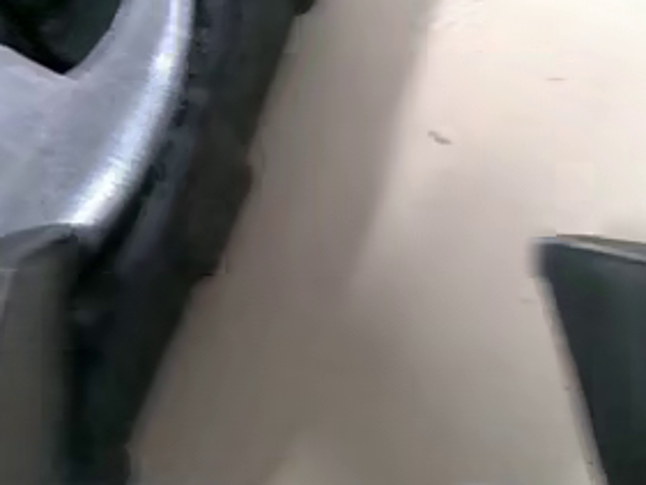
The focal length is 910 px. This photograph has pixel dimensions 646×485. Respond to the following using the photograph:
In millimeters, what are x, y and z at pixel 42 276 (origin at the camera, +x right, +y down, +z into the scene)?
(-27, 3, 87)

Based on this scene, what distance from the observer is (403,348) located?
115 millimetres

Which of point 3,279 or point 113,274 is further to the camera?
point 113,274

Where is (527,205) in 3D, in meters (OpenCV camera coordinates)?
(0.026, -0.005, 0.118)

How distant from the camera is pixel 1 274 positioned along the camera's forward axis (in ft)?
0.255

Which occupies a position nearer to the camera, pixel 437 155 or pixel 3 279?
pixel 3 279

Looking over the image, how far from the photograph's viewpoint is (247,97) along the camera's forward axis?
0.393ft

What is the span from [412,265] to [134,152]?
0.038 meters

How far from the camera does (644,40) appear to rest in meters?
0.123

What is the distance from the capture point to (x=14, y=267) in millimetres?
79

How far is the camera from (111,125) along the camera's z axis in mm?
112

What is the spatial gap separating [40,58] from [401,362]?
0.216 feet

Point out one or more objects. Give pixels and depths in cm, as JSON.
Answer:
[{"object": "hammer", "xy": [65, 122], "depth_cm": 11.4}]

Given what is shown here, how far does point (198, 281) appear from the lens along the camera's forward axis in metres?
0.120

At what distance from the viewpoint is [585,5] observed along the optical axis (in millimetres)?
126

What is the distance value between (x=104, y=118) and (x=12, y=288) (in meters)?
0.042

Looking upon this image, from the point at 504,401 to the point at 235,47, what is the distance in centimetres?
5.5
